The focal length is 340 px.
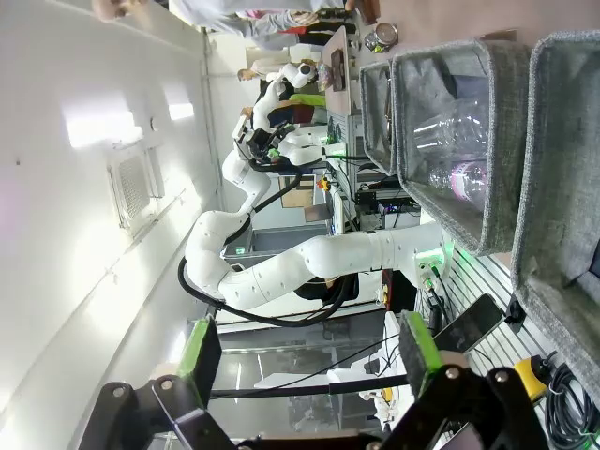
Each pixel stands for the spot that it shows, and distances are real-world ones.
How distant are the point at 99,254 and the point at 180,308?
146.1cm

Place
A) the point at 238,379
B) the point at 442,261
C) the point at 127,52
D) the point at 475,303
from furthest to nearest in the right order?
the point at 238,379, the point at 127,52, the point at 442,261, the point at 475,303

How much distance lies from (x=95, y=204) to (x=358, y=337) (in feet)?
9.14

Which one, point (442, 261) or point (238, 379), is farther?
point (238, 379)

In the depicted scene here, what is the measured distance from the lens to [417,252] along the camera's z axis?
88.7 centimetres

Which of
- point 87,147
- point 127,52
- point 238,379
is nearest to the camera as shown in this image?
point 87,147

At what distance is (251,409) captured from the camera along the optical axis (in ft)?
9.99

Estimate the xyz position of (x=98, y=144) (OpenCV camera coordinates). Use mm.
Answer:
(-1520, -650, 2193)

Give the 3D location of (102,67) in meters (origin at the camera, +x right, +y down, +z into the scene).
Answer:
(-1.582, -1.306, 2.172)

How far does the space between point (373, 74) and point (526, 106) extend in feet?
1.98

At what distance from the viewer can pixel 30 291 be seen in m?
1.42

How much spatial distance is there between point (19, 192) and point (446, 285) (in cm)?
202.5

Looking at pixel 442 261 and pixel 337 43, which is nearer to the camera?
pixel 442 261

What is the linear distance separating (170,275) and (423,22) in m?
3.30

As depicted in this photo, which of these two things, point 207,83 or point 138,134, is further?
point 207,83

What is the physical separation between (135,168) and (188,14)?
2.16 meters

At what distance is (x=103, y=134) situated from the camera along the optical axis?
2.24m

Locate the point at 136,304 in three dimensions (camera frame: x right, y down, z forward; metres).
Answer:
(-1.366, 0.611, 2.561)

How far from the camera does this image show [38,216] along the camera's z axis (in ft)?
5.04

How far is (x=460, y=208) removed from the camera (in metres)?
0.44

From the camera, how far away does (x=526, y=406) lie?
0.07 meters

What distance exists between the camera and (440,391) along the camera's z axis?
0.08 metres

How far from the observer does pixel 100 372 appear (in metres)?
1.92
